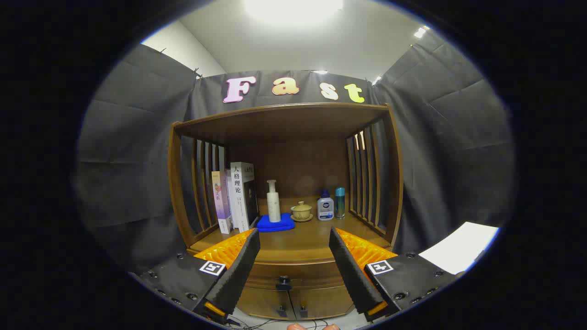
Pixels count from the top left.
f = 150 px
Between the surface at (236, 222) and the surface at (238, 259), the nearer to the camera turns out to be the surface at (238, 259).
From the look of it, the surface at (387, 140) is 12in from the camera.
The segment joining the surface at (191, 253) and the surface at (411, 184) has a length of 48in.
The photo places the surface at (307, 248) at a depth of 13in.
The Euclidean distance from the surface at (236, 222) to the surface at (245, 194) measures 5in.
From the viewpoint of this photo, the surface at (411, 184) is 32in away.
Seen from the camera, the surface at (191, 253) lies at a depth of 10in.
